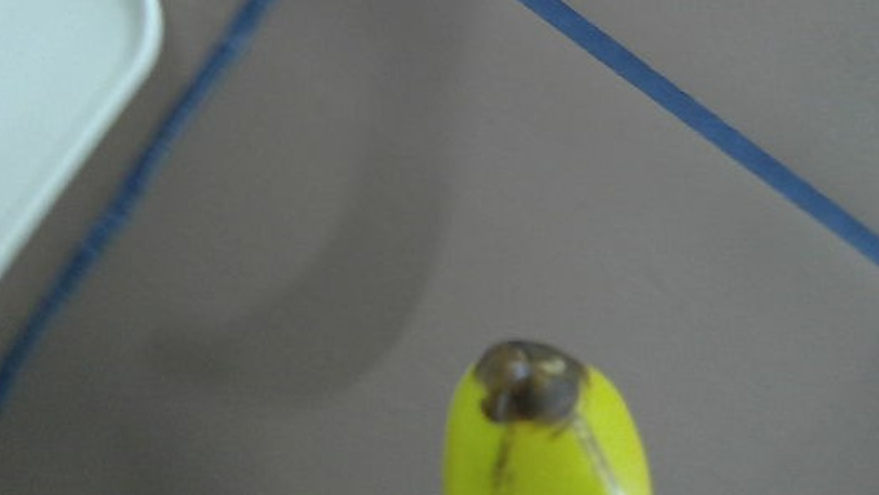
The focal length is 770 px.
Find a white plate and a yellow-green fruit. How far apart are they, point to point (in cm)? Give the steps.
White plate: pixel (54, 7), depth ≈ 29.3 cm
Yellow-green fruit: pixel (541, 444), depth ≈ 15.3 cm
Difference in the image plane ≈ 20.6 cm
Depth difference = 29.3 - 15.3 = 14.0 cm
Total distance = √(difference in the image plane² + depth difference²) = √(20.6² + 14.0²) = 24.9 cm
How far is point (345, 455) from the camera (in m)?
0.309
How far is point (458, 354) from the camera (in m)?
0.309
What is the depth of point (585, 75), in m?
0.307
